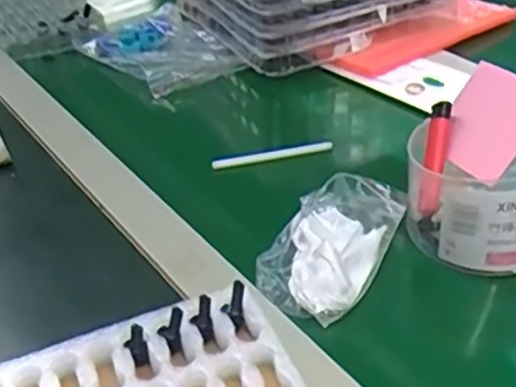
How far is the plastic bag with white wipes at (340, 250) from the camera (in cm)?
52.0
